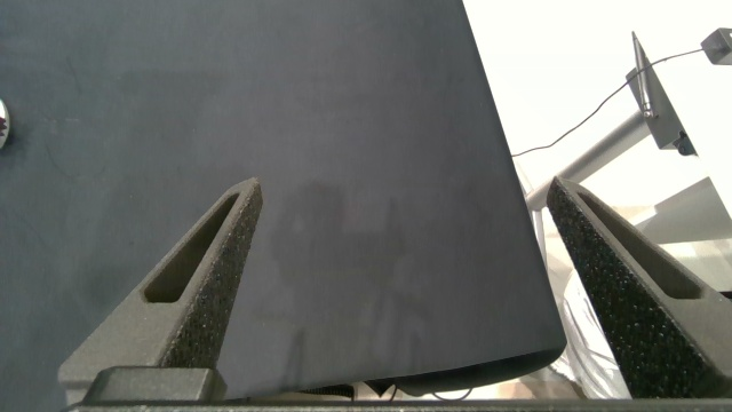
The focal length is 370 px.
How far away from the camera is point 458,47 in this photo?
0.479 meters

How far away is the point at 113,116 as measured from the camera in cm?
38.5

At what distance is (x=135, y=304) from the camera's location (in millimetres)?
75

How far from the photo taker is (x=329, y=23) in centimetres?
46.9

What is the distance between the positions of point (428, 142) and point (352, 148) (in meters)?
0.086

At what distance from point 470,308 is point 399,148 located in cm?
18.3

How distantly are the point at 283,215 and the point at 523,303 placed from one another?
0.251 metres

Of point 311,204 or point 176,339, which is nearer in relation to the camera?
point 176,339

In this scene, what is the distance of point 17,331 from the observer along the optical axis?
301 mm

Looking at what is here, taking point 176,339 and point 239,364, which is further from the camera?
point 239,364

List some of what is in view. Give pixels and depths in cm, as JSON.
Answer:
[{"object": "metal stand", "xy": [623, 131], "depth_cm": 62.2}]

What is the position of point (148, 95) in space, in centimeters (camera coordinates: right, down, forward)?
(-24.1, -12.0, 39.9)

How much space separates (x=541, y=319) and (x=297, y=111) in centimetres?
33.3

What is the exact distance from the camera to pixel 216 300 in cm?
8.8

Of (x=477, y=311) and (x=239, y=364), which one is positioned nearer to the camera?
(x=239, y=364)

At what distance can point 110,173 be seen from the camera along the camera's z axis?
1.189 feet

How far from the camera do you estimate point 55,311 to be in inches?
12.20

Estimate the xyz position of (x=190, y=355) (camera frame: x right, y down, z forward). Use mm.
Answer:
(-37, 30, 75)
